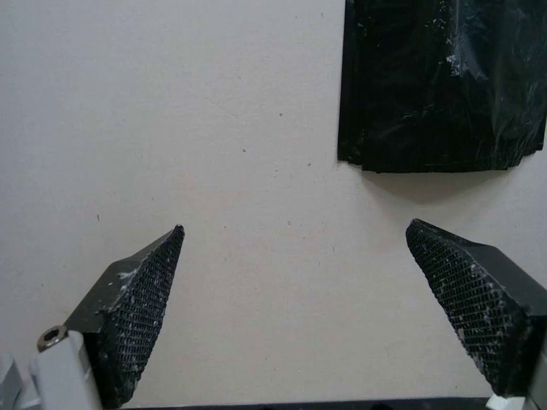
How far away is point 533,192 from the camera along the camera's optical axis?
1.507 feet

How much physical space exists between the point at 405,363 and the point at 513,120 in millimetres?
356

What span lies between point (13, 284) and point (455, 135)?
78.3 centimetres

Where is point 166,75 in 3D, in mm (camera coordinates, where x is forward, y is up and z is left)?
(446, 160, 172)

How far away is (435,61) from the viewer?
37.7cm

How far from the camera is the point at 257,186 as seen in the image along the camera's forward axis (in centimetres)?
47.5

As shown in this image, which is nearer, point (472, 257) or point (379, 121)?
point (472, 257)

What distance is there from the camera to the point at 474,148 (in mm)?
413

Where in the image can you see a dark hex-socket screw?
[51,337]

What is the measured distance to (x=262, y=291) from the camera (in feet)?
1.66

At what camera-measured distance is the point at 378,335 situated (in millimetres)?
517

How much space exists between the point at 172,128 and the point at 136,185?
0.332 feet

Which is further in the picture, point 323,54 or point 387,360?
point 387,360

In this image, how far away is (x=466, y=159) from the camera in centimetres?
42.6

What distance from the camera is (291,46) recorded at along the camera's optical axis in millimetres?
432

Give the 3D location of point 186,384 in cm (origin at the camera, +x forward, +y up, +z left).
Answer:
(54.1, -26.0, 17.0)

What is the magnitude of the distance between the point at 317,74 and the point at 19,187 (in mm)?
535

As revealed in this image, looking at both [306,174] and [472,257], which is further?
[306,174]
